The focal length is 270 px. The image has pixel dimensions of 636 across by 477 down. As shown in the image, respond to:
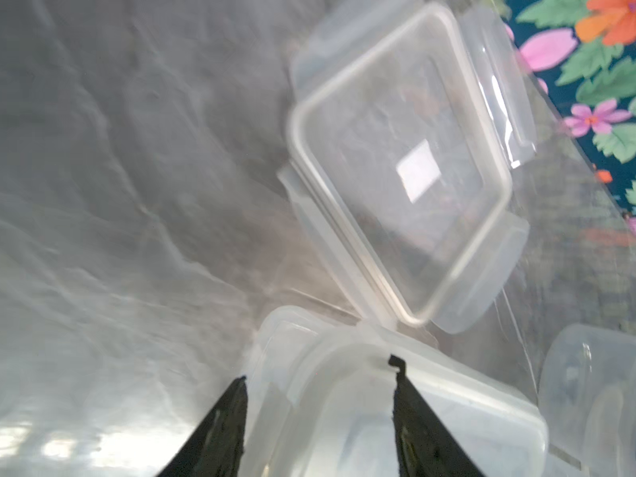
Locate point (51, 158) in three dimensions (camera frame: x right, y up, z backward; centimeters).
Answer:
(-11.0, 3.1, -11.3)

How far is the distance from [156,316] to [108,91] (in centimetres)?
9.8

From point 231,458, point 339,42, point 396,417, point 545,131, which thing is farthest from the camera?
point 545,131

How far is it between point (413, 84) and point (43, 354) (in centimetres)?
25.4

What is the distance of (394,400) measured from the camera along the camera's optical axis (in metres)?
0.099

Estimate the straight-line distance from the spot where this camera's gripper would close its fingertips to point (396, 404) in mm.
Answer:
25

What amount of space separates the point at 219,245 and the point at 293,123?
0.256 feet

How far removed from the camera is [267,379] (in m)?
0.155

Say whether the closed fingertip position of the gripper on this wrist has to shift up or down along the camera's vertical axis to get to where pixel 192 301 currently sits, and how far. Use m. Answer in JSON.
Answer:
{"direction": "up", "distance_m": 0.021}

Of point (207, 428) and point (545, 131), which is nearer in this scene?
point (207, 428)

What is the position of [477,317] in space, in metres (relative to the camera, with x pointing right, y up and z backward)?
(0.151, -0.070, -0.246)

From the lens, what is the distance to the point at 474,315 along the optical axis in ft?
0.800

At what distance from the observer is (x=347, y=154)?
0.174m

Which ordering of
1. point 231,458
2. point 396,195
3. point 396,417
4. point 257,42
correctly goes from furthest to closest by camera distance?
1. point 396,195
2. point 257,42
3. point 396,417
4. point 231,458

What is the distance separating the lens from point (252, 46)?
145 mm

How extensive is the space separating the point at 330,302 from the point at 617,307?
0.536 meters

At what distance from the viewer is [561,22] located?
248 millimetres

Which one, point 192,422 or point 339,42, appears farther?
point 339,42

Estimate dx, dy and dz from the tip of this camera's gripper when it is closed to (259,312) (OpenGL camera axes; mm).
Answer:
(-36, 11, -59)

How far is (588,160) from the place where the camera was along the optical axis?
37.5 cm

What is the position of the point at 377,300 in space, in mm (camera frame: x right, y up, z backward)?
(43, -42, -191)

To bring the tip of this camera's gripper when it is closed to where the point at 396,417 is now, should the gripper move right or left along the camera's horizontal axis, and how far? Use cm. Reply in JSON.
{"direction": "right", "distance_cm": 2.4}

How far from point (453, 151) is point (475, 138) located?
32 millimetres

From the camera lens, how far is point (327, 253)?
0.172 metres

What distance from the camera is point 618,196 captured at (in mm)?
425

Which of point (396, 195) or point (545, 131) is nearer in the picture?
point (396, 195)

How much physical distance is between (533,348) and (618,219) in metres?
0.283
